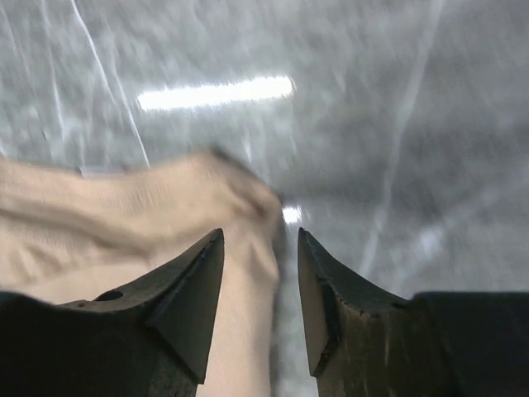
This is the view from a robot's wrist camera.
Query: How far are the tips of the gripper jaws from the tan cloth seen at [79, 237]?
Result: Around 143 mm, I'd say.
